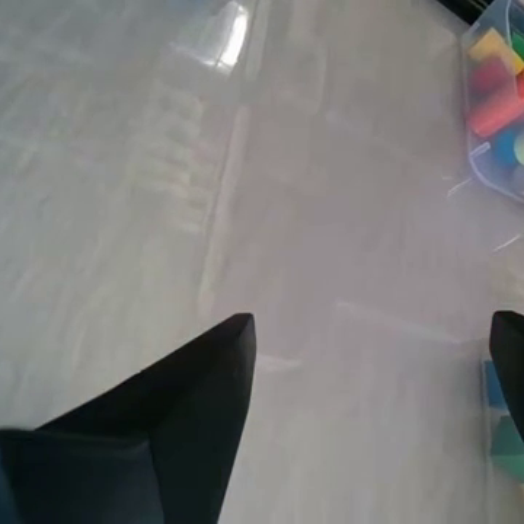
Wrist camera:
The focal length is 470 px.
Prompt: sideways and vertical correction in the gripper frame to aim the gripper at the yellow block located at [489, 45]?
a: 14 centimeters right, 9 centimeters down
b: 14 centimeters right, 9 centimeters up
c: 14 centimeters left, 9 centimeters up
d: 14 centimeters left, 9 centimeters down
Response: b: 14 centimeters right, 9 centimeters up

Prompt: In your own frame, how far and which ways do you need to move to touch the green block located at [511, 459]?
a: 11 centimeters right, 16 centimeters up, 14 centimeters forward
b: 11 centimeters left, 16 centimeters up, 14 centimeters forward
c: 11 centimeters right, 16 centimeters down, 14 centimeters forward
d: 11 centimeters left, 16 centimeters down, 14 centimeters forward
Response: c: 11 centimeters right, 16 centimeters down, 14 centimeters forward

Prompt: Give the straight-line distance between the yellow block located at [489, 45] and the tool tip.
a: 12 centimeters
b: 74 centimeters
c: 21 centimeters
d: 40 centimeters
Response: d: 40 centimeters

